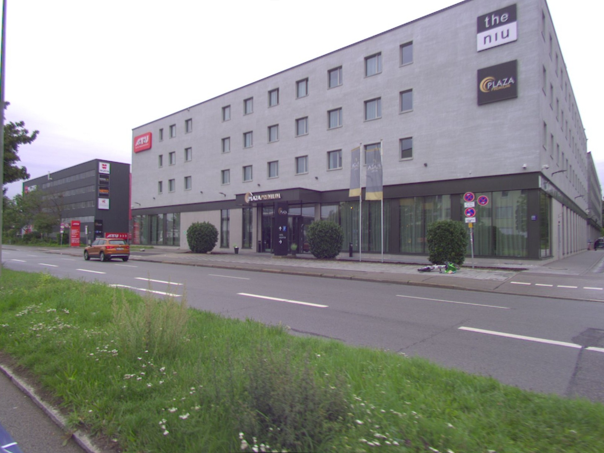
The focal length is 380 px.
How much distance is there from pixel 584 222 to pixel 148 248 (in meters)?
52.2

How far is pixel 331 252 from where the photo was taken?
23395 mm

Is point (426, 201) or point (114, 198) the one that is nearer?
point (426, 201)

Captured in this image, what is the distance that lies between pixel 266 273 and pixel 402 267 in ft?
22.1

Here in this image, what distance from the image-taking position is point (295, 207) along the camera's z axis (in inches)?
1247

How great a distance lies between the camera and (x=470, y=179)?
2290 cm

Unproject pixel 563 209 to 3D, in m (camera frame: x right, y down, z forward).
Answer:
(18.48, -1.19, 28.05)

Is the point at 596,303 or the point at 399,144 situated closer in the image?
the point at 596,303

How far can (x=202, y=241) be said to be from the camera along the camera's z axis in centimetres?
3098

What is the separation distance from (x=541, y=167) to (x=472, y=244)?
24.1 feet

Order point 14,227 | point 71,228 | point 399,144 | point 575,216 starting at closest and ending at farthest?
1. point 399,144
2. point 575,216
3. point 71,228
4. point 14,227

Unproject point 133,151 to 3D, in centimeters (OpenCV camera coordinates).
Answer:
(-2229, -967, 4843)

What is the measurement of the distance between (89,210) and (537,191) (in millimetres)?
54325

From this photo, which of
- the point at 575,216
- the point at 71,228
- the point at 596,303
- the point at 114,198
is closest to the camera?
the point at 596,303

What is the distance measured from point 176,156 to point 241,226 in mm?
13619

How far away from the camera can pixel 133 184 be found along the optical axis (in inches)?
1903

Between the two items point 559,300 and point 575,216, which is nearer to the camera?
point 559,300

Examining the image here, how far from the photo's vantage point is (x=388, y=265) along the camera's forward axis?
19661mm

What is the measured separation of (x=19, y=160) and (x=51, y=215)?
44182 millimetres

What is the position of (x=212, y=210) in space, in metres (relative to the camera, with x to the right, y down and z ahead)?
(-9.19, -1.54, 37.92)

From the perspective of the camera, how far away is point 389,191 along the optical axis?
25947mm

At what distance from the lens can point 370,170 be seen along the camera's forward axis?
73.9ft

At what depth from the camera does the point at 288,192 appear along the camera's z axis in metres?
28.1
